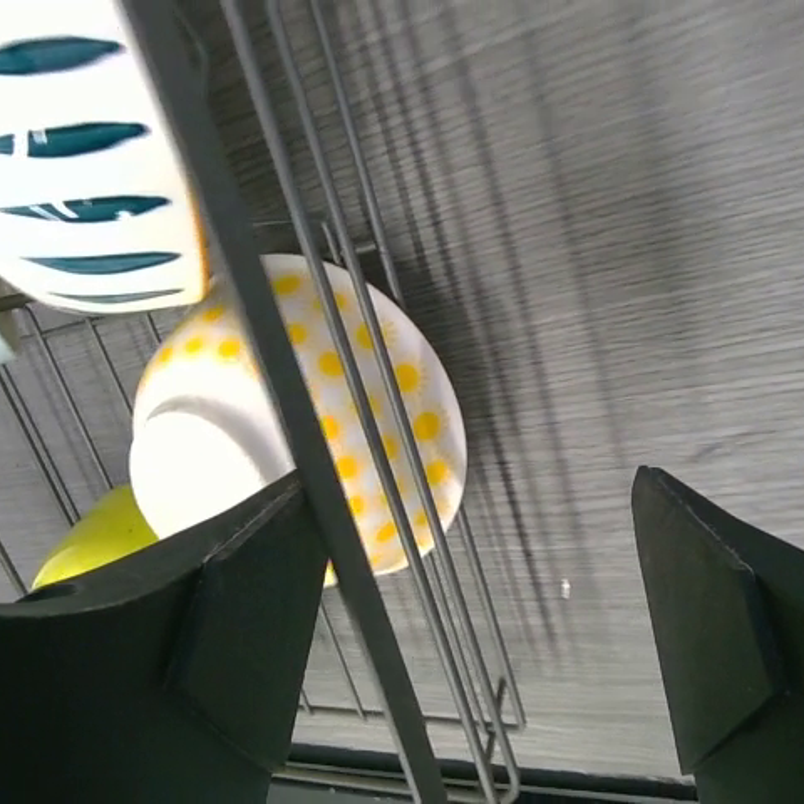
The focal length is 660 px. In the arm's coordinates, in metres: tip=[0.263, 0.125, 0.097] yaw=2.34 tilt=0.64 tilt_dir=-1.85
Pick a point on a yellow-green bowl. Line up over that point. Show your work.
Yellow-green bowl: pixel (113, 531)
Spot straight below the gripper: (573, 380)
Gap right in the image ≈ -0.162 m
Gap up in the image ≈ -0.062 m
Image right, in the arm's axes = (cos(yaw), sin(yaw)) = (cos(2.34), sin(2.34)) = (-0.696, 0.718)
Image up, in the arm's axes = (-sin(yaw), cos(yaw)) = (-0.718, -0.696)
Move = gap right × image right + gap up × image up = -0.162 × (-0.696, 0.718) + (-0.062) × (-0.718, -0.696) = (0.157, -0.073) m
Target = tip + move = (0.263, 0.125) + (0.157, -0.073) = (0.420, 0.052) m
Distance to move = √(0.157² + (-0.073)²) = 0.173 m
Lined up before moving (within 0.02 m)? 0.173 ≥ 0.02, so no
